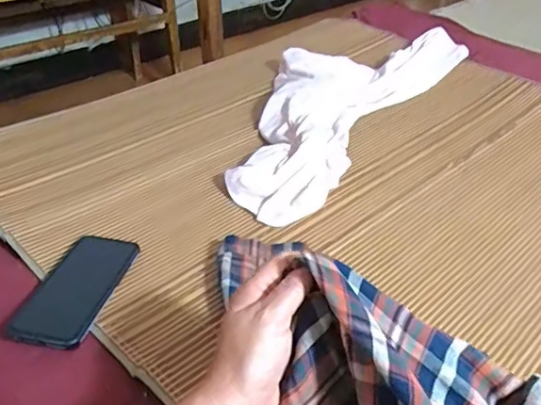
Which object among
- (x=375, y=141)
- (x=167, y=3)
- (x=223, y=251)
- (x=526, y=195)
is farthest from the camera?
(x=167, y=3)

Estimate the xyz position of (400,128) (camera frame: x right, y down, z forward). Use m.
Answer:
(0.223, -0.127, 0.905)

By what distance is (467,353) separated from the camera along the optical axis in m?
0.380

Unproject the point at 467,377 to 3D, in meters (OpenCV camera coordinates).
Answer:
(0.140, 0.124, 0.375)

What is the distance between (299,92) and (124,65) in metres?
1.292

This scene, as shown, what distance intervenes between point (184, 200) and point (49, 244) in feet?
0.585

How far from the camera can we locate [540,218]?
28.58 inches

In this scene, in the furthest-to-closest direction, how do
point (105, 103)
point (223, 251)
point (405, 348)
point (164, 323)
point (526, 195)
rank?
1. point (105, 103)
2. point (526, 195)
3. point (223, 251)
4. point (164, 323)
5. point (405, 348)

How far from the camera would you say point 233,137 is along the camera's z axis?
0.857 metres

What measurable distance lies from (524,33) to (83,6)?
4.465 ft

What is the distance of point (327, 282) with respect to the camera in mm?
366

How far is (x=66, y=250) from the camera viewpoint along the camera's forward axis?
0.649 m

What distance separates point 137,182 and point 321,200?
26.5cm

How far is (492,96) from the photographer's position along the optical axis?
1007mm

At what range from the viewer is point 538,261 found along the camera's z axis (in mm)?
651

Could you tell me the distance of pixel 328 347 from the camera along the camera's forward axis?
38.6 centimetres

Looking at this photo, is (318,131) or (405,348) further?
(318,131)

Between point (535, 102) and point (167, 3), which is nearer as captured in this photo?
point (535, 102)

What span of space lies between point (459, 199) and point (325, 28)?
59.5 cm

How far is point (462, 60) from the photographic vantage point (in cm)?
110.9

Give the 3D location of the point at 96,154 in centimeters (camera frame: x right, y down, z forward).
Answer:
(-26.9, -7.4, 81.5)

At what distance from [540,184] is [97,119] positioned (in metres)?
0.718
